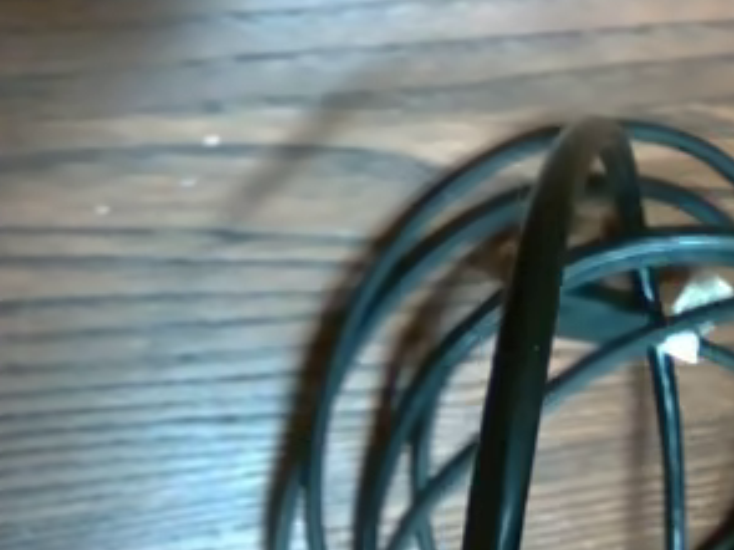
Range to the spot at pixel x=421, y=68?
It's 13.2 cm away.
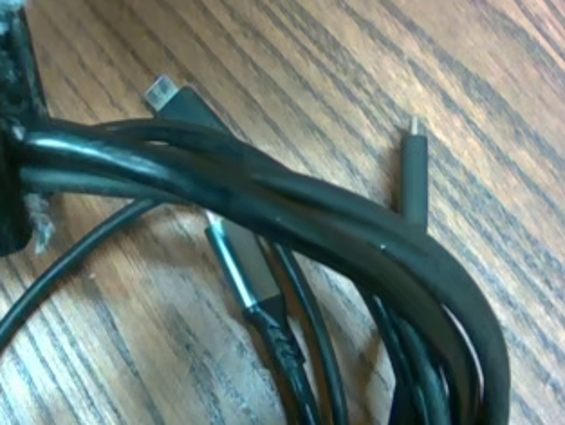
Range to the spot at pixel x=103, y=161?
It's 6.4 cm away.
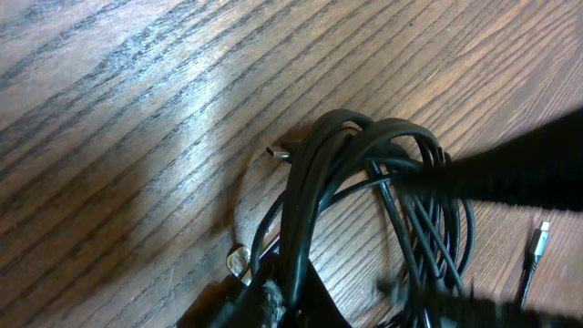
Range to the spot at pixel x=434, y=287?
It's 16.3 cm away.
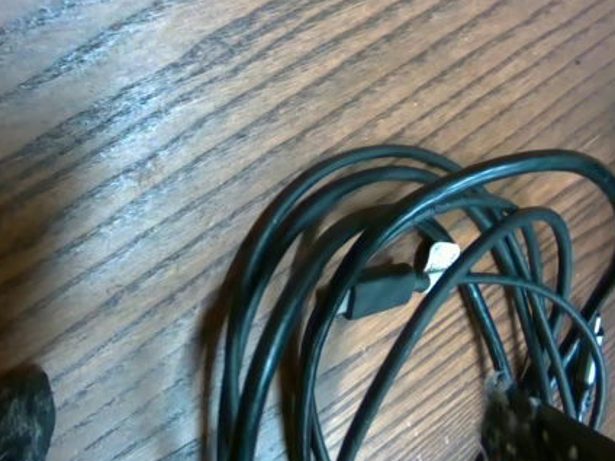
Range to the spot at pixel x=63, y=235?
It's 9.1 cm away.
